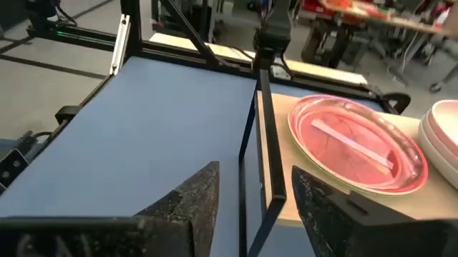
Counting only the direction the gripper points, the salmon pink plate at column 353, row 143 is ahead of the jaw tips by 15.5 centimetres.
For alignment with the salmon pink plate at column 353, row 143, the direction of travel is right.
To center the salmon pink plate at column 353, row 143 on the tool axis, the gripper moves 13.6 centimetres right and 5.6 centimetres down.
